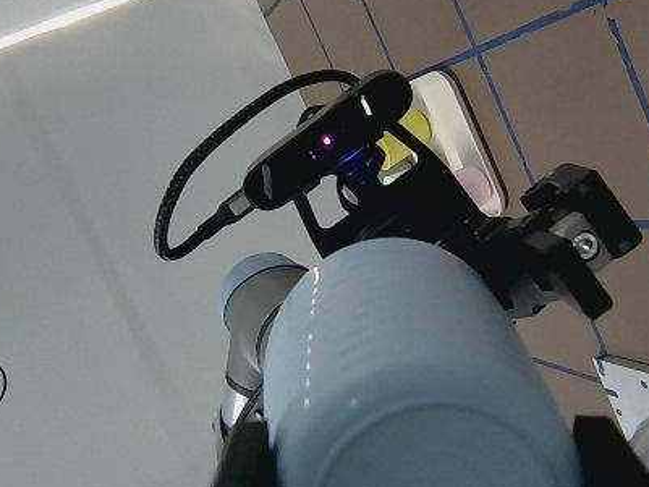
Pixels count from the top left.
sensor-to-point (169, 44) distance = 85 inches
point (364, 160) to point (374, 301) straight line = 6 inches
closer one (point (364, 160), point (374, 301)) = Point (374, 301)
farther one between point (65, 458) and point (612, 479) = Point (65, 458)
distance camera to point (575, 177) = 10 inches
distance camera to point (424, 209) = 12 inches
point (65, 458) to point (169, 44) straight line = 46 inches
